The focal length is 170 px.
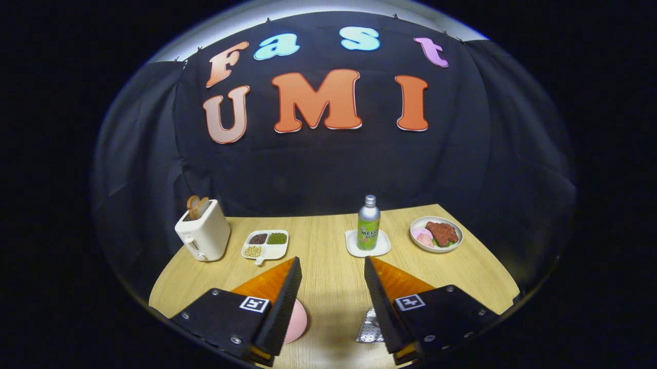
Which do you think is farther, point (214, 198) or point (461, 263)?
point (214, 198)

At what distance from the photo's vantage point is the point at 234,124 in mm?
639

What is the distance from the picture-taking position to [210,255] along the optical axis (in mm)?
399

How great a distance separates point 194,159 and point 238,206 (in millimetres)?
433

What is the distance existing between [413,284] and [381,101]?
715 mm

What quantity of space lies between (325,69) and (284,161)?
1.669 ft

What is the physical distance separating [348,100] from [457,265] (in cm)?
77.2

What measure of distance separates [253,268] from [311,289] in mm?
201

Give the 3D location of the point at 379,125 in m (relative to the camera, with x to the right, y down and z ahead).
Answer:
(0.195, -0.312, 0.630)

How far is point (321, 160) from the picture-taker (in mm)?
713

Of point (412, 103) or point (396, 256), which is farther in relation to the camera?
point (412, 103)

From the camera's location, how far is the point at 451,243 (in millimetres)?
433

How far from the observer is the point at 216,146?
0.688m

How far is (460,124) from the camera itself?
0.583 meters

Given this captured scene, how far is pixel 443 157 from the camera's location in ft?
2.208

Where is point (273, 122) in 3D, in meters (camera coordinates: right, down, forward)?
(-0.252, -0.341, 0.637)

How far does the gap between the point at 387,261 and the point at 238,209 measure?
0.825 m

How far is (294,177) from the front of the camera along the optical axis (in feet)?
2.478

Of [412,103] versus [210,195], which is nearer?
[412,103]

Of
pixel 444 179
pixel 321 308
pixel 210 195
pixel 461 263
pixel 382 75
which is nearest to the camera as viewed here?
pixel 321 308

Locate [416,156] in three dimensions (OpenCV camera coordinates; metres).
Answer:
(0.378, -0.184, 0.682)

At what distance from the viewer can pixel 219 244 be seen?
1.481 ft

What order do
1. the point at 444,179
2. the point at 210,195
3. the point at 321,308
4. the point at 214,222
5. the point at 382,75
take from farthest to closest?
the point at 210,195 > the point at 444,179 > the point at 382,75 > the point at 214,222 > the point at 321,308
